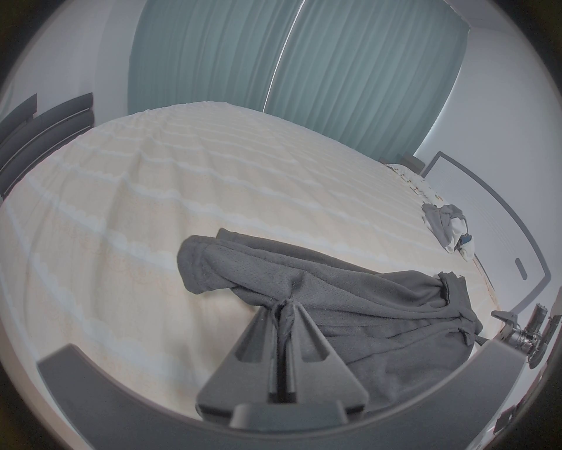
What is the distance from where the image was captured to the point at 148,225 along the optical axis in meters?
0.123

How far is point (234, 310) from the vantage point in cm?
10.4

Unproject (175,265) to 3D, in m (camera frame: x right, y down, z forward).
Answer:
(-0.087, 0.034, 0.110)

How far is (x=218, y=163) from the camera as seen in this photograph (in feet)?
0.780

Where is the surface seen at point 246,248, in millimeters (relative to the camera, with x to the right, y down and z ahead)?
(-27, 19, 123)

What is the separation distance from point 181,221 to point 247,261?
0.092 metres

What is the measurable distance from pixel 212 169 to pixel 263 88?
1.380m

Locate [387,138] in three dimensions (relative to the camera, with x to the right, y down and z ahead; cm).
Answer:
(113.1, -91.5, 125.8)

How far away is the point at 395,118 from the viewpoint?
1.092m

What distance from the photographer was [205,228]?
14.6cm

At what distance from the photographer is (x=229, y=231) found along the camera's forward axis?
0.143m

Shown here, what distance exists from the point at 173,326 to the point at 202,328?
0.068ft

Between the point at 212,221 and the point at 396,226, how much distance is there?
0.388 meters

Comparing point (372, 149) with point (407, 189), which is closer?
point (407, 189)

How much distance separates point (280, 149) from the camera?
39.0 cm

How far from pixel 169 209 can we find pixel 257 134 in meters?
0.401

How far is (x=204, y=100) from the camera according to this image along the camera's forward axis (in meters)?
1.096

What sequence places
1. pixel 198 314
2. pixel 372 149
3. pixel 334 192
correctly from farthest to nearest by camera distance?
pixel 372 149 > pixel 334 192 > pixel 198 314

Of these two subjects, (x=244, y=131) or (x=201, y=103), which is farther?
(x=201, y=103)

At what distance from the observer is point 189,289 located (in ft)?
0.330

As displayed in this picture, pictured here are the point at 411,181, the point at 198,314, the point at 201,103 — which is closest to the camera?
the point at 198,314

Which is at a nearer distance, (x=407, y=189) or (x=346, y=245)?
(x=346, y=245)

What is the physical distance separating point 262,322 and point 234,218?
0.123 metres
